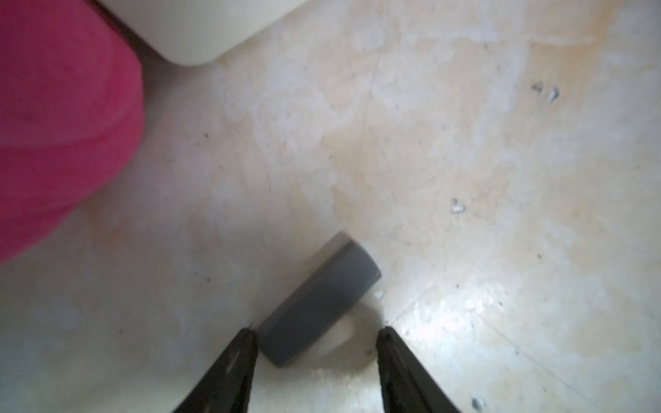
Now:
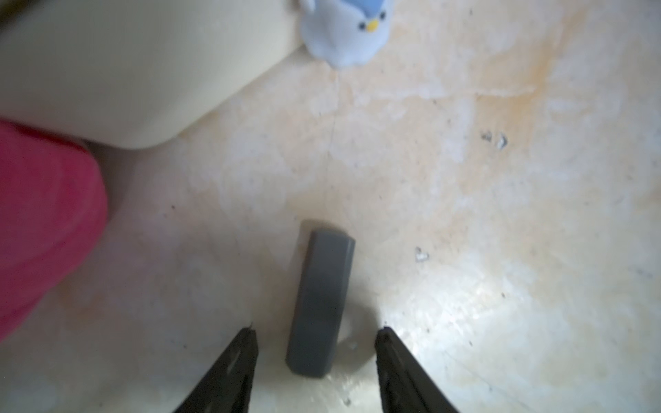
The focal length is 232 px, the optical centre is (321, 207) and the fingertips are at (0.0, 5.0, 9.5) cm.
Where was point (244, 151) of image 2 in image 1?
[283, 82]
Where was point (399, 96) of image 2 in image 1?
[448, 37]
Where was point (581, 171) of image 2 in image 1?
[635, 132]
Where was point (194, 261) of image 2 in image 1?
[224, 192]
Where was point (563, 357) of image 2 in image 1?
[596, 327]
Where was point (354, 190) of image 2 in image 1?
[393, 133]
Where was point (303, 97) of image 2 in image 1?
[348, 31]
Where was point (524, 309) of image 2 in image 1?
[559, 273]
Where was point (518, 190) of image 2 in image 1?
[565, 147]
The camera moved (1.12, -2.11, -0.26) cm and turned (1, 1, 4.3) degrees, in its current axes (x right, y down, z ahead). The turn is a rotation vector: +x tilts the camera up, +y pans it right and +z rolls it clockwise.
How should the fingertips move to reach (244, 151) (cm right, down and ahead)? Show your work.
Match in image 1: (283, 82)
Lens distortion: small
Without the rotation = (283, 82) rotated by (-1, -1, -4.3) degrees = (270, 90)
Parallax in y = 90 - 151 = -61 px
Pixels from centre = 90 - 207 = -117 px
Depth = (focal length * move down - pixels from centre * move ahead) / parallax = (232 * (-2.11) - (-117) * (-0.26)) / (-61) = (-489.52 - 30.42) / (-61) = -519.94 / (-61) = 8.5 cm
Right of the camera ~ -2.8 cm
Down from the camera ~ -1.9 cm
Offset = (right, down, depth) - fingertips = (-2.8, -1.9, 8.5) - (0.0, 5.0, 9.5) = (-2.8, -6.9, -1.0) cm
Is that point where the fingertips would close? no
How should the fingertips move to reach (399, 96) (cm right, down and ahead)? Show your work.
Match in image 1: (448, 37)
Lens distortion: small
Without the rotation = (448, 37) rotated by (-1, -1, -4.3) degrees = (429, 36)
Parallax in y = 36 - 96 = -60 px
Pixels from centre = 36 - 207 = -171 px
Depth = (focal length * move down - pixels from centre * move ahead) / parallax = (232 * (-2.11) - (-171) * (-0.26)) / (-60) = (-489.52 - 44.46) / (-60) = -533.98 / (-60) = 8.9 cm
Right of the camera ~ 3.0 cm
Down from the camera ~ -4.0 cm
Offset = (right, down, depth) - fingertips = (3.0, -4.0, 8.9) - (0.0, 5.0, 9.5) = (3.0, -9.0, -0.6) cm
Is that point where the fingertips would close? no
